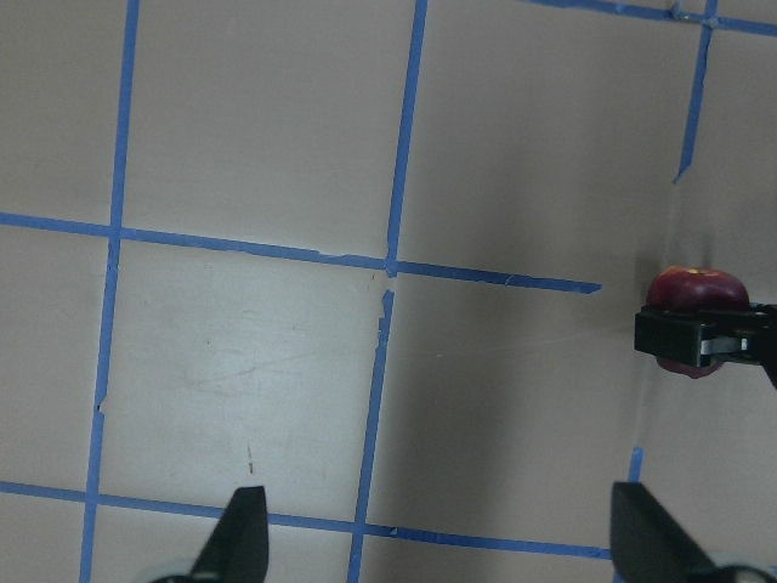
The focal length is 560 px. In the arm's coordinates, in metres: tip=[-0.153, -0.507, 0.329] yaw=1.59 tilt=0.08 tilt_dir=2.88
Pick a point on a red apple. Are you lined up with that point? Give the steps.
Red apple: at (695, 289)
Where the gripper would land: (400, 346)
Gap right in the image ≈ 0.221 m
Gap up in the image ≈ 0.048 m
Image right, in the arm's axes = (cos(yaw), sin(yaw)) = (cos(1.59), sin(1.59)) = (-0.019, 1.000)
Image up, in the arm's axes = (-sin(yaw), cos(yaw)) = (-1.000, -0.019)
Move = gap right · image right + gap up · image up = 0.221 · (-0.019, 1.000) + 0.048 · (-1.000, -0.019) = (-0.052, 0.220) m
New position = tip + move = (-0.153, -0.507) + (-0.052, 0.220) = (-0.205, -0.287) m
Length of the move = √((-0.052)² + 0.220²) = 0.226 m
Lined up (within 0.02 m)? 0.226 ≥ 0.02, so no
